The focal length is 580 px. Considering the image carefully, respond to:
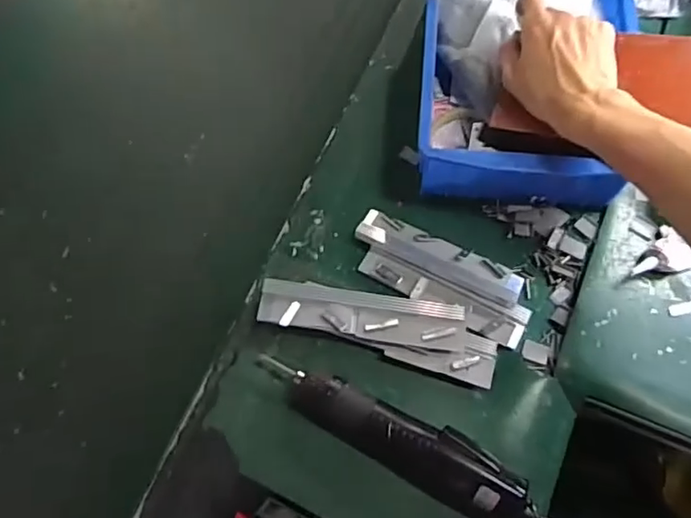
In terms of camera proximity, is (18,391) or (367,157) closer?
(18,391)

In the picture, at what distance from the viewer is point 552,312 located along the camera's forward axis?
1.722ft

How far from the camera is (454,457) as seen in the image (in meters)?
0.437

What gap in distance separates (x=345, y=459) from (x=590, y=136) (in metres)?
0.319

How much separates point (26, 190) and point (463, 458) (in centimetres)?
49.6

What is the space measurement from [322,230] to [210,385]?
6.97 inches

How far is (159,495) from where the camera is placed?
18.28 inches

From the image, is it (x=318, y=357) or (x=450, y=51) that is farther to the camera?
(x=450, y=51)

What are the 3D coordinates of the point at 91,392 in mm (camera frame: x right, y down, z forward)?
(-221, 117, 515)

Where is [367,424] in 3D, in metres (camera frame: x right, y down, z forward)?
(0.018, 0.132, 0.458)

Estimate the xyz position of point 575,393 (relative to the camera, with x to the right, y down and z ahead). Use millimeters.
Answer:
(199, 116, 491)

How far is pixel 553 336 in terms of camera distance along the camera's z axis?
0.514 meters

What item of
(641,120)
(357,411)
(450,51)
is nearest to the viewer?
(641,120)

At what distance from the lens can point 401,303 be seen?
0.520 m

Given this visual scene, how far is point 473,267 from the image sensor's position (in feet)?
1.759

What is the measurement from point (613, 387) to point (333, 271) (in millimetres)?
270

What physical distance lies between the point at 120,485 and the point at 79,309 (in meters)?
0.168

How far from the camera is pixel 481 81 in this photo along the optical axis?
56.6cm

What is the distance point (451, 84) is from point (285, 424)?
0.377 meters

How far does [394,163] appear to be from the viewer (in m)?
0.602

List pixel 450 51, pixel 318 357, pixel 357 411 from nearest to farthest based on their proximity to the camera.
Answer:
pixel 357 411 → pixel 318 357 → pixel 450 51

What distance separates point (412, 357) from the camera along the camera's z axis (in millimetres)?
495

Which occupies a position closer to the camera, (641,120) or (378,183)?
(641,120)
